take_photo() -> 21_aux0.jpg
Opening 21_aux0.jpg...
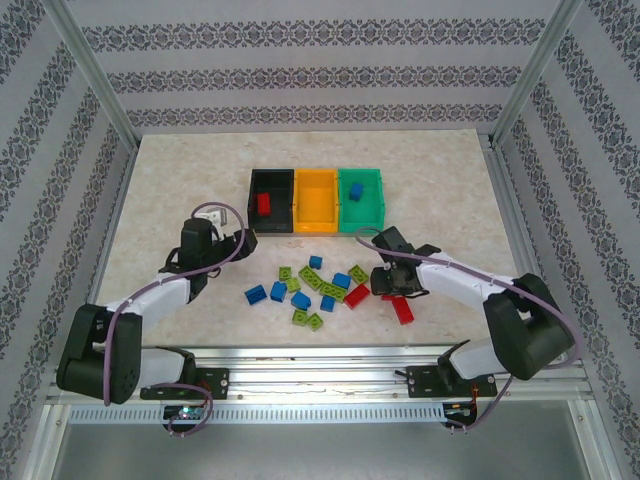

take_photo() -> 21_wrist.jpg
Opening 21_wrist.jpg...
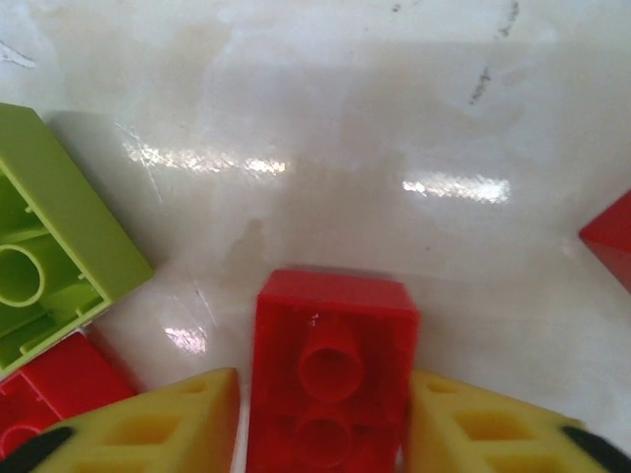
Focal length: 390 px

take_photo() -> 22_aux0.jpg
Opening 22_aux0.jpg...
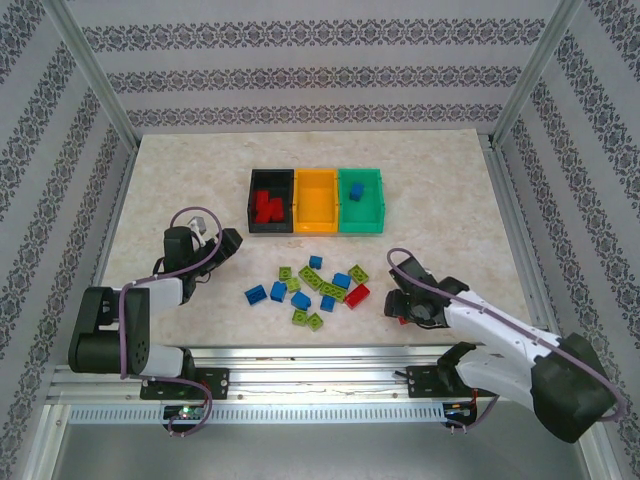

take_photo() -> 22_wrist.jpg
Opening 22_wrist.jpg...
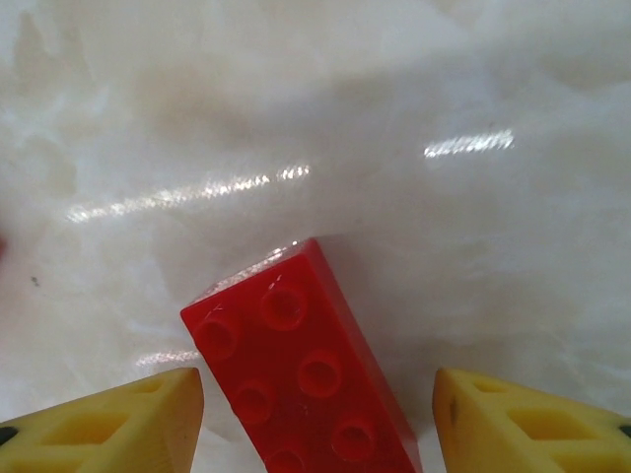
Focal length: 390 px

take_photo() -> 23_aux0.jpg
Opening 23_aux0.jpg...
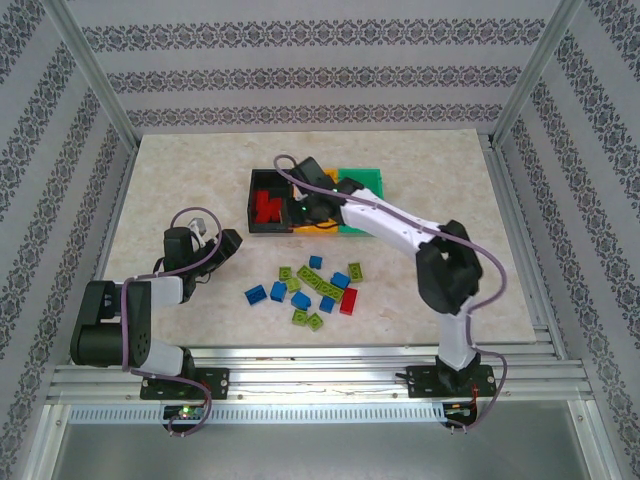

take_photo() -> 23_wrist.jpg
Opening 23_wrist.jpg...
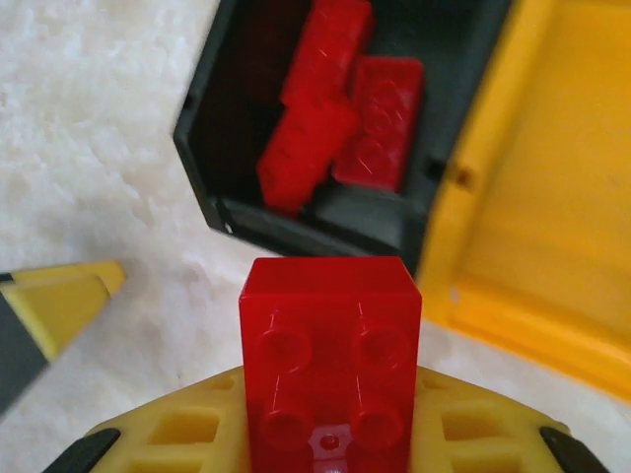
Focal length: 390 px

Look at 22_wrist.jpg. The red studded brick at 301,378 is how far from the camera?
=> 8.2 cm.
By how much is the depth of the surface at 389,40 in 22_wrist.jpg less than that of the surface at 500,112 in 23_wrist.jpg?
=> 3.8 cm.
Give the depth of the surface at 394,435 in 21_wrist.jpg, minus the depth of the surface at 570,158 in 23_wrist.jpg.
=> -10.1 cm.
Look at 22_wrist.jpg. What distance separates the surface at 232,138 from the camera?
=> 9.4 cm.
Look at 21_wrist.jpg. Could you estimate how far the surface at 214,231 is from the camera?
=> 9.6 cm.
